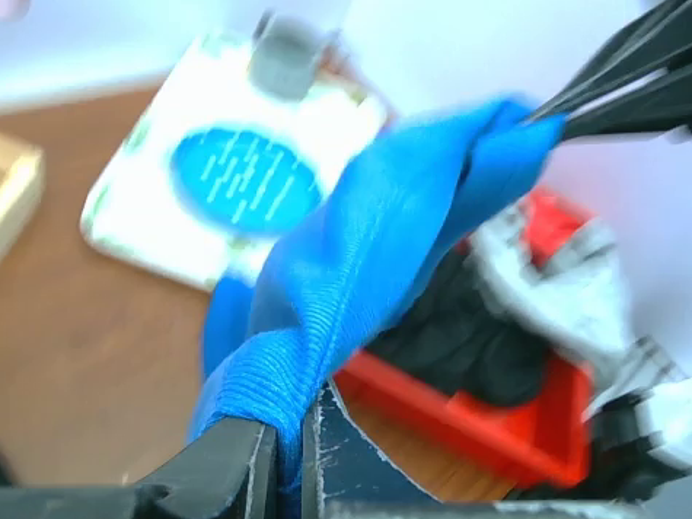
How much distance separates the camera from the spot at 477,462?
=> 60.7 cm
Estimate how far from the lens the spot at 289,295 is.
=> 13.3 cm
How much depth separates the spot at 388,357 from the spot at 513,79?
=> 27.6 cm
What's the depth to the spot at 25,70?
=> 69.9 cm
